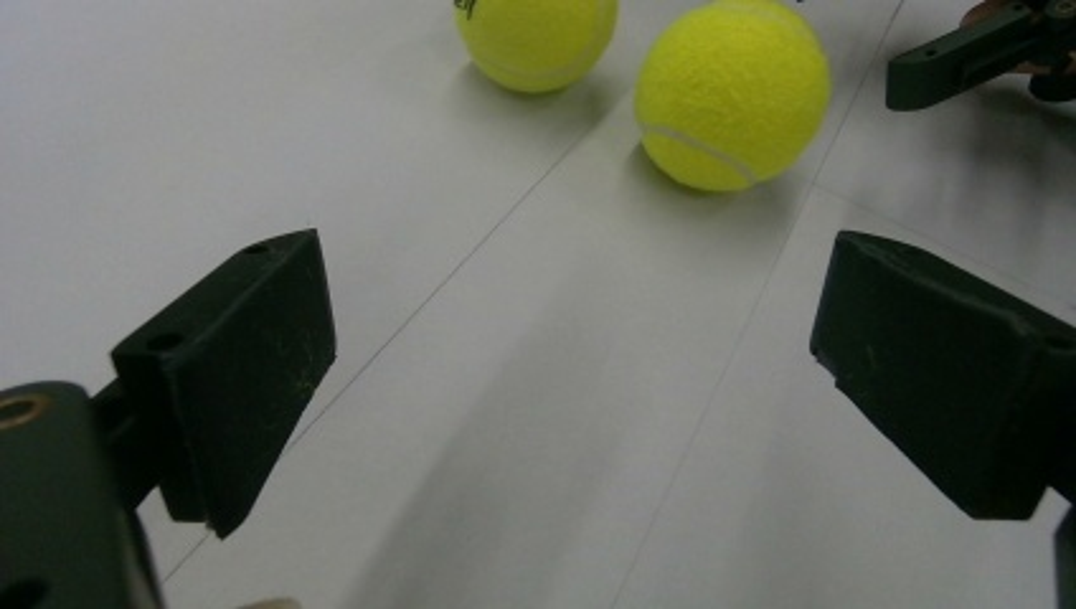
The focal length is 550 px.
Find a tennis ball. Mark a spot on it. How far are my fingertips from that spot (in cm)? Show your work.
Where the fingertips would meet: pixel (586, 314), depth ≈ 11.2 cm
Tennis ball: pixel (734, 74), depth ≈ 17.2 cm
Ahead = object depth - fingertip depth = 17.2 - 11.2 = 6.0 cm
Right of the fingertips ≈ 5.2 cm
Down from the fingertips ≈ -7.4 cm
Distance = √(ahead² + right² + down²) = √(6.0² + 5.2² + (-7.4)²) = 10.9 cm
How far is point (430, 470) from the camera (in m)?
0.148
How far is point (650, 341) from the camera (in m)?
0.180
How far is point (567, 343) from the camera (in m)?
0.175
